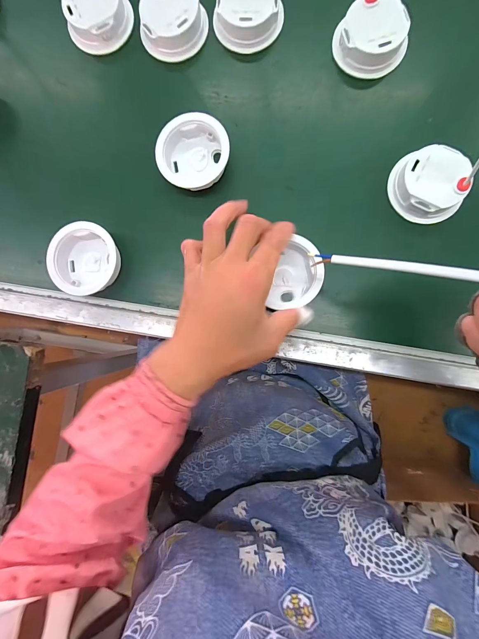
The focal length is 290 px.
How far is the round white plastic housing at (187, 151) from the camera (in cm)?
29.4
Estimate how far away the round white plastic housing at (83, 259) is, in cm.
29.8
